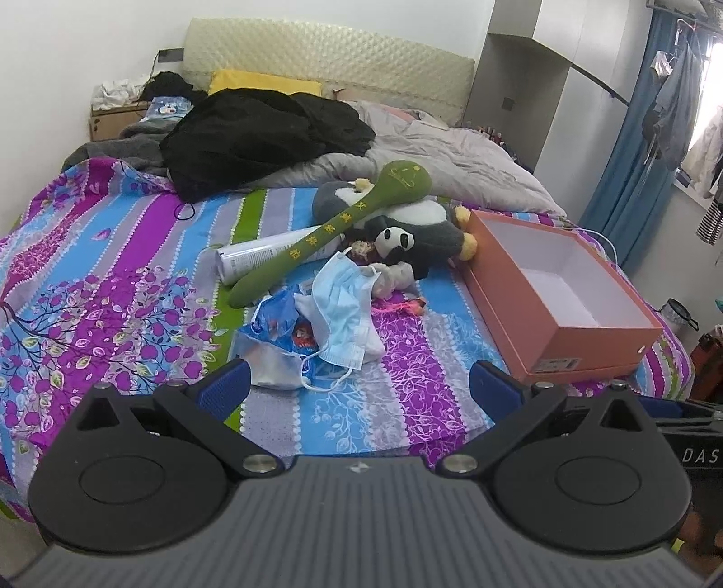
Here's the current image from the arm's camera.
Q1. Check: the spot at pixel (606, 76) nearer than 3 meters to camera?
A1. Yes.

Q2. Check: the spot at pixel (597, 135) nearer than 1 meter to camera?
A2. No.

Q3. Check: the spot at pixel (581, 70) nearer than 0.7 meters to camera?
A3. No.

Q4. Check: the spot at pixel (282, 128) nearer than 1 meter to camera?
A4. Yes.

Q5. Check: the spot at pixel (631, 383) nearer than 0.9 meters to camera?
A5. Yes.

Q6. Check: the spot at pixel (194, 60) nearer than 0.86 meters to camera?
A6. No.

